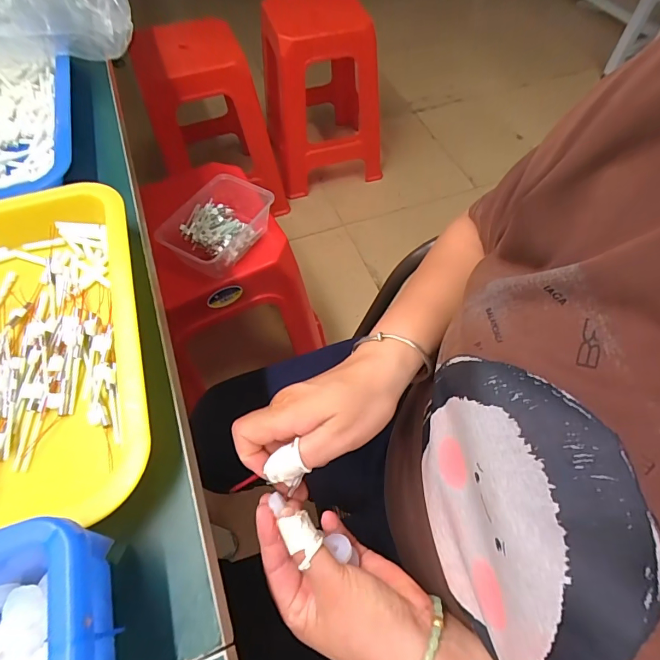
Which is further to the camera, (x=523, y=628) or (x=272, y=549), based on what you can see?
(x=272, y=549)

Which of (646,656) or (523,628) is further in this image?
(523,628)

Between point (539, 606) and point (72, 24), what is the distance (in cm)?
62.0

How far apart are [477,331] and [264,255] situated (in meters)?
0.492

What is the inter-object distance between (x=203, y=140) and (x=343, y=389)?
1441 mm

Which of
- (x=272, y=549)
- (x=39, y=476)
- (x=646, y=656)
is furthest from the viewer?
(x=272, y=549)

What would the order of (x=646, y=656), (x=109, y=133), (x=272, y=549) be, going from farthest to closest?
(x=109, y=133), (x=272, y=549), (x=646, y=656)

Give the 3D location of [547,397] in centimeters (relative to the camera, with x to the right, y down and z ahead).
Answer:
(11.7, 3.6, 21.4)

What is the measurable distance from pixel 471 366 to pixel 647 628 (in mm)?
137

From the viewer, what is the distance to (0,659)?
18.3cm

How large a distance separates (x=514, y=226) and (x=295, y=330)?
0.579 meters

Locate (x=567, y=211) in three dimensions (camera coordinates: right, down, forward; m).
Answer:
(0.132, -0.066, 0.223)

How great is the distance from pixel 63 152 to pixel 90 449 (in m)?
0.271

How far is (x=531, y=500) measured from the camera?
203mm

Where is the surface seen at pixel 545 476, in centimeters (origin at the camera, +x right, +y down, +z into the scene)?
(11.0, 7.4, 20.3)

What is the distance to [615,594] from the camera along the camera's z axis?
0.545 feet

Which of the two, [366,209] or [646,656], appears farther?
[366,209]

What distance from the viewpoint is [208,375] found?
109.4cm

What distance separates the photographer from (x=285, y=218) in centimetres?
133.8

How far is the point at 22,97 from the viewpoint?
42.1 centimetres

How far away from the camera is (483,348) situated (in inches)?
9.57

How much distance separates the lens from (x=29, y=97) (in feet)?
1.385

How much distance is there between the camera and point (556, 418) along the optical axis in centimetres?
21.0
